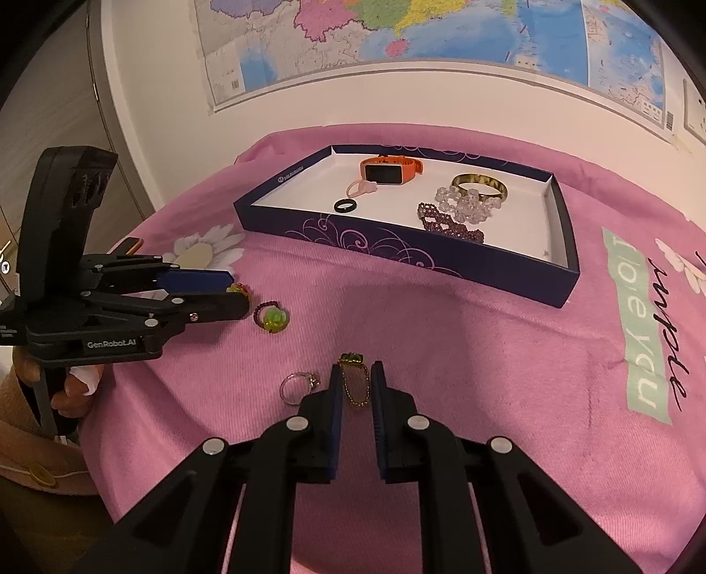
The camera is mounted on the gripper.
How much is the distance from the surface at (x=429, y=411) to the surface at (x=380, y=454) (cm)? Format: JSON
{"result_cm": 5.2}

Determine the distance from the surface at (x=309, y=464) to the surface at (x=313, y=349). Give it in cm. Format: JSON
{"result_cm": 8.7}

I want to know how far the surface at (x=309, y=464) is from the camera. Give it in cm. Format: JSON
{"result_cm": 6.7}

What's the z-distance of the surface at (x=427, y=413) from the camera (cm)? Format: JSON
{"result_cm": 11.7}

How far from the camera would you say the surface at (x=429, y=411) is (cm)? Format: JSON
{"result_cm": 11.7}

